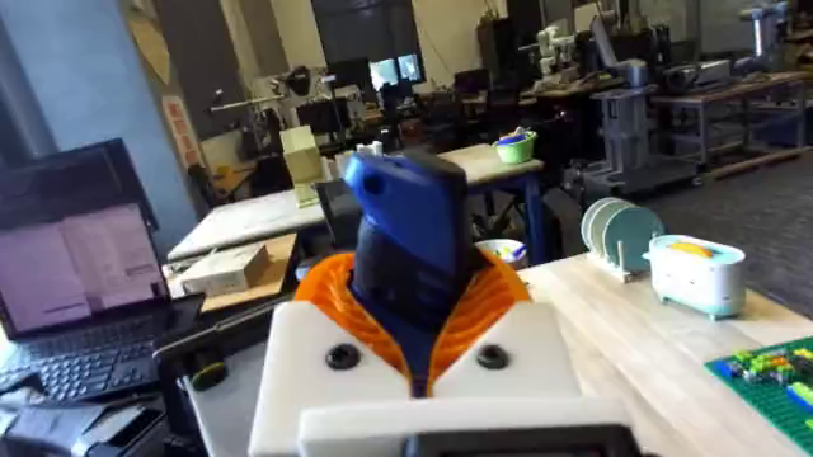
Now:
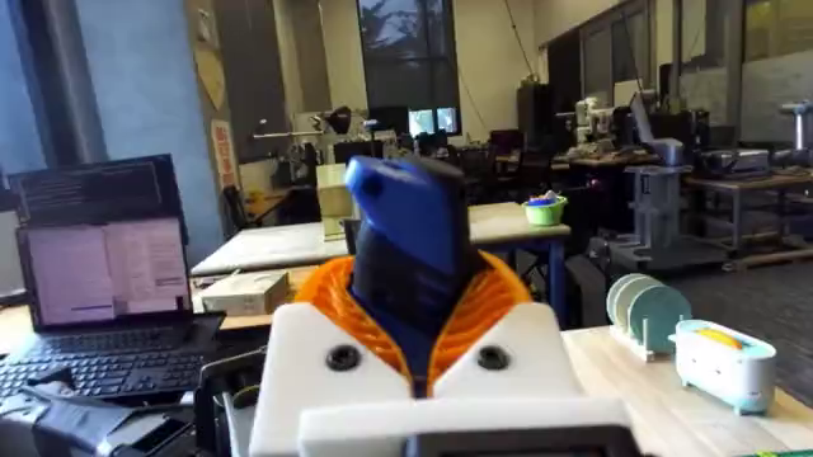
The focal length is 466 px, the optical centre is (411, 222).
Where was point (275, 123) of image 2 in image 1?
[231, 92]
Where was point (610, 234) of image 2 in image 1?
[581, 163]
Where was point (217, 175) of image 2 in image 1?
[179, 155]
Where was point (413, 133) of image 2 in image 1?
[376, 86]
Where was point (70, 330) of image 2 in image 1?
[46, 334]
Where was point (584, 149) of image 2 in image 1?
[550, 80]
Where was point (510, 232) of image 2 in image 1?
[484, 175]
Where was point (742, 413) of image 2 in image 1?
[717, 318]
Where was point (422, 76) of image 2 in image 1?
[378, 24]
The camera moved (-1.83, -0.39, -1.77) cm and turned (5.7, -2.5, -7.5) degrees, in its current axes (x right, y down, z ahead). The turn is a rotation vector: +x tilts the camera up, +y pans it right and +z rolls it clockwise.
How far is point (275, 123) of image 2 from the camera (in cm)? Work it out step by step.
In image 1: (231, 92)
Lens distortion: small
Corrected for the turn = (231, 92) rotated by (-5.7, 2.5, 7.5) degrees = (273, 122)
Parallax in x = 273 - 275 = -2 px, too small to triangulate
Depth by eye ~ 493.0 cm
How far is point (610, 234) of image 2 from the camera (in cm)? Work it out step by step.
In image 1: (581, 163)
Lens distortion: small
Corrected for the turn = (581, 163) rotated by (-5.7, 2.5, 7.5) degrees = (607, 233)
Parallax in x = 607 - 610 = -3 px, too small to triangulate
Depth by eye ~ 454.7 cm
